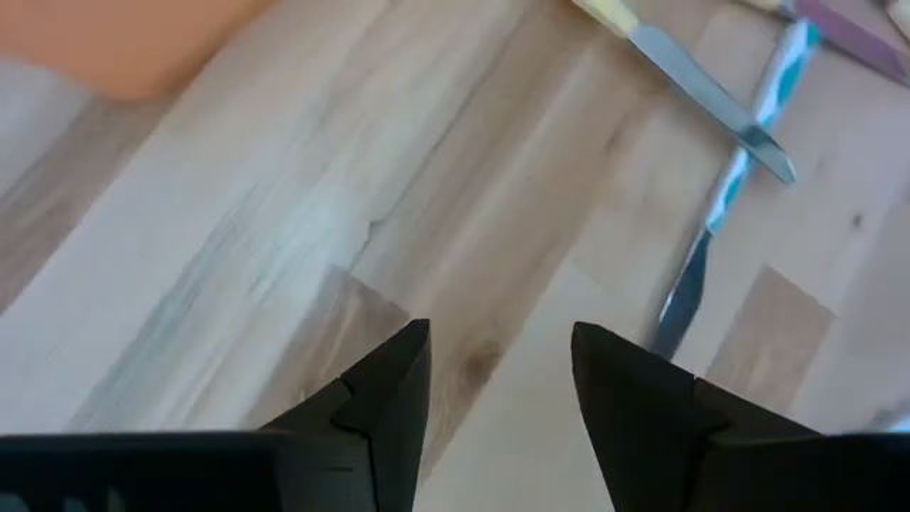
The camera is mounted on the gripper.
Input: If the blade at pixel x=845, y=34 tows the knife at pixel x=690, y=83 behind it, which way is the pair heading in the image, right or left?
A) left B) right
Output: B) right
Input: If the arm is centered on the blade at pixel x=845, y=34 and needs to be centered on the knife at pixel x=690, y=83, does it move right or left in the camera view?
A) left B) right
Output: A) left
